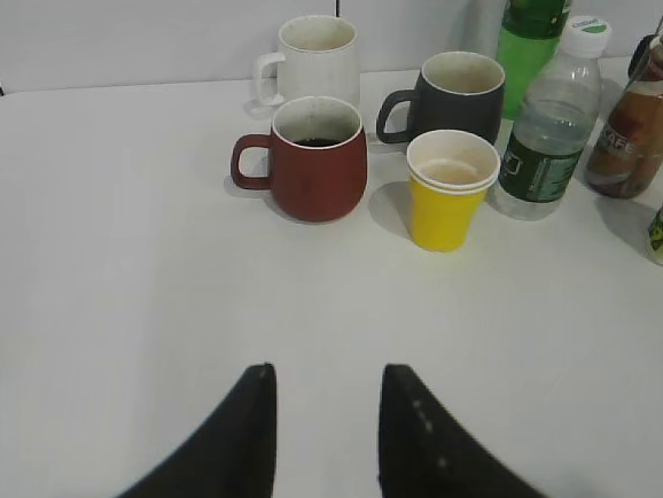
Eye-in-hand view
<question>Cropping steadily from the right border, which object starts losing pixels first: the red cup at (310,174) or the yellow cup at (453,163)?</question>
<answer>the yellow cup</answer>
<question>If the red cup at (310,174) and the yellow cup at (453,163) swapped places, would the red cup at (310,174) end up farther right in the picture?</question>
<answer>yes</answer>
